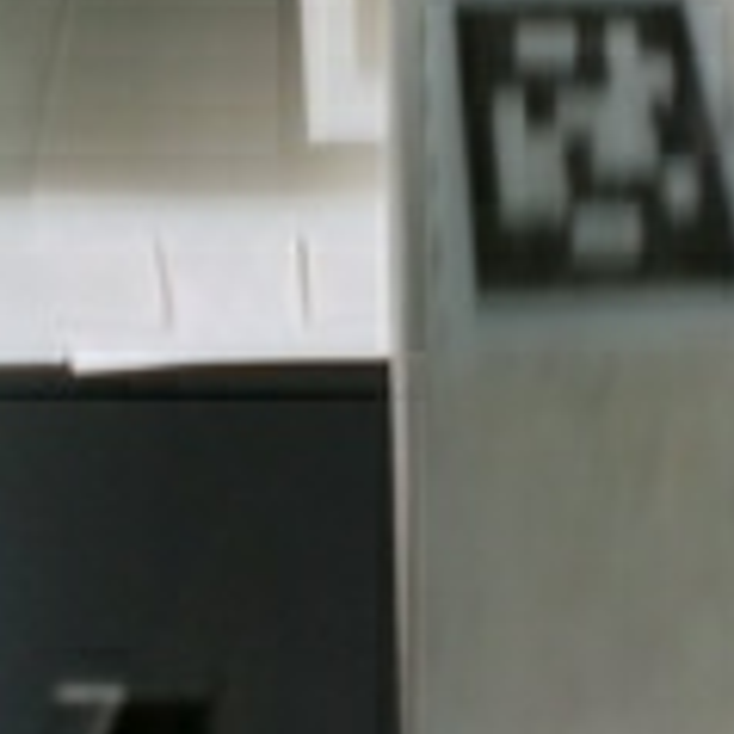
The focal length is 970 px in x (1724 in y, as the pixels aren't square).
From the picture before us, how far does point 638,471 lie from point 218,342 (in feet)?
0.285

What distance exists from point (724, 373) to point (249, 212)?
0.079 meters

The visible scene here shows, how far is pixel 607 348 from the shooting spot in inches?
2.69

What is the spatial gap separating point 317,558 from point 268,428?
0.097ft

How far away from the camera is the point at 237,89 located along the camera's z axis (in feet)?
0.451

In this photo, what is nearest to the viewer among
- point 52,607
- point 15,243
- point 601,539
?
point 601,539

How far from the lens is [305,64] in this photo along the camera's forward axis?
0.417 ft

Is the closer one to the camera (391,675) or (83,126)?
(83,126)

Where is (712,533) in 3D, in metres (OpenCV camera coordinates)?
(0.023, 0.006, 0.063)

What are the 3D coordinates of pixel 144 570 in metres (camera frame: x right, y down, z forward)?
(-0.050, 0.026, 0.232)

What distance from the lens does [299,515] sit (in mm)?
222

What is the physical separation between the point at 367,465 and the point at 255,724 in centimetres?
7.0

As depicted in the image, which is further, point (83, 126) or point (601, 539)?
point (83, 126)

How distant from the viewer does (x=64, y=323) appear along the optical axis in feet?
0.457

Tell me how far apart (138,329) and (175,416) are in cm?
6.7

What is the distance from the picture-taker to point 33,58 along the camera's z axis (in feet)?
0.454

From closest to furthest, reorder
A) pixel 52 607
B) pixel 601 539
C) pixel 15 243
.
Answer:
pixel 601 539 → pixel 15 243 → pixel 52 607

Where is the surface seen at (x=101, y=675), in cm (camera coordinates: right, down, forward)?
(-6.4, 4.2, 25.2)

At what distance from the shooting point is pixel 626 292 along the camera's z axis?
70mm

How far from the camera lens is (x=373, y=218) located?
0.132 metres

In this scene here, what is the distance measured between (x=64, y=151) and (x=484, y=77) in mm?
72

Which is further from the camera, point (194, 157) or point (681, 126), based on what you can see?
point (194, 157)

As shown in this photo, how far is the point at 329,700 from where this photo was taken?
0.852ft
